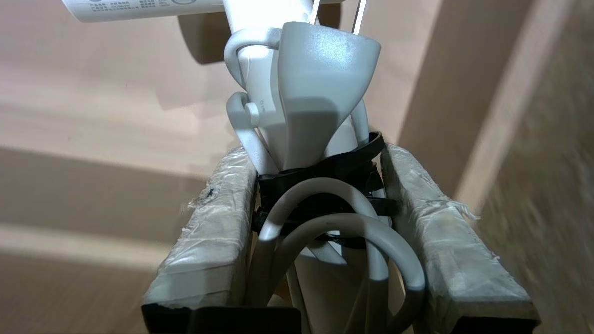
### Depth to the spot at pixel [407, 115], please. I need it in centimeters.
30.6 centimeters.

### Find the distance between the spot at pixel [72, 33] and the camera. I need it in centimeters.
27.1 centimeters.

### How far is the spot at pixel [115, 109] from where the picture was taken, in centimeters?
29.4 centimeters.

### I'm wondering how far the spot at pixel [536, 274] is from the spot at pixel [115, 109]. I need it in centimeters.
40.2 centimeters.

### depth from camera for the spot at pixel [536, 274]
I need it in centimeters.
27.4 centimeters.

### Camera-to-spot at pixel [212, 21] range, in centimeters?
27.6 centimeters.

